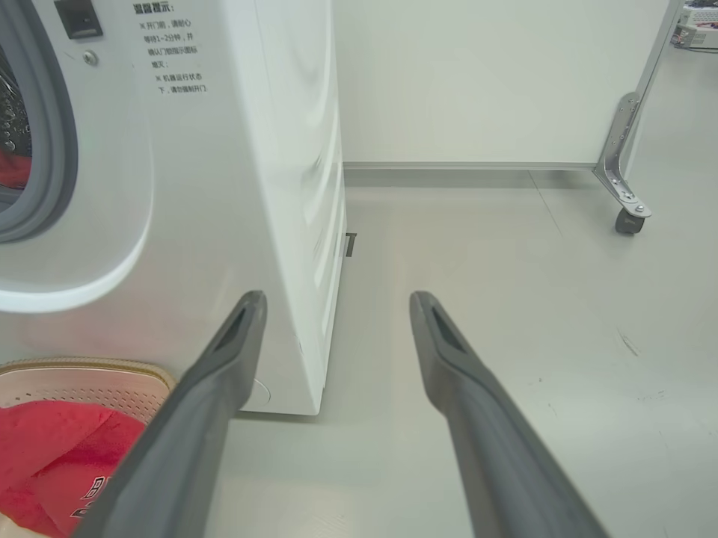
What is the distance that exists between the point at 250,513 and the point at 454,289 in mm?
491

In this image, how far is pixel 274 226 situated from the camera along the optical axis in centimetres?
27.9

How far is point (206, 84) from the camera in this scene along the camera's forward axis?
21.4cm

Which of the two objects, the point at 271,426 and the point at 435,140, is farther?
the point at 435,140

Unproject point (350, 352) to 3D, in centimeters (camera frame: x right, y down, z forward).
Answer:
(-1.6, 13.5, 58.2)

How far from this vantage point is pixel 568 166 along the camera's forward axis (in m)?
0.895

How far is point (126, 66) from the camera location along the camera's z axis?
0.717ft

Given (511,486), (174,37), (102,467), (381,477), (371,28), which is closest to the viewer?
(511,486)

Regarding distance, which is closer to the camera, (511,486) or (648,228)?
(511,486)

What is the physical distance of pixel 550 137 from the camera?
2.792 ft

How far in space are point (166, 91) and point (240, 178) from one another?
0.215ft

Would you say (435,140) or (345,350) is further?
(435,140)

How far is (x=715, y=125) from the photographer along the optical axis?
1.271 m

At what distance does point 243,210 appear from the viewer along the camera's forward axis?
0.871 feet

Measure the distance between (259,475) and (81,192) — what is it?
37.0 centimetres

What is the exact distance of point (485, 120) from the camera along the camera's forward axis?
2.744 feet

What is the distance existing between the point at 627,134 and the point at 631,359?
52.3 centimetres

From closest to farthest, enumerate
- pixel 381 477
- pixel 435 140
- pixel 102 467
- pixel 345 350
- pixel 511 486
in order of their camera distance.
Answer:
1. pixel 511 486
2. pixel 102 467
3. pixel 381 477
4. pixel 345 350
5. pixel 435 140

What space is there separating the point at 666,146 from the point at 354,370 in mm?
1193

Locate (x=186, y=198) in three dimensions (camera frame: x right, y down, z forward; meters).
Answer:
(-0.126, -0.052, 0.259)

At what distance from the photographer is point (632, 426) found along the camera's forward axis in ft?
1.579

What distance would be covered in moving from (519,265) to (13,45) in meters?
0.756

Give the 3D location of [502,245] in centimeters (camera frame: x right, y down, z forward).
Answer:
(29.3, -4.7, 79.2)
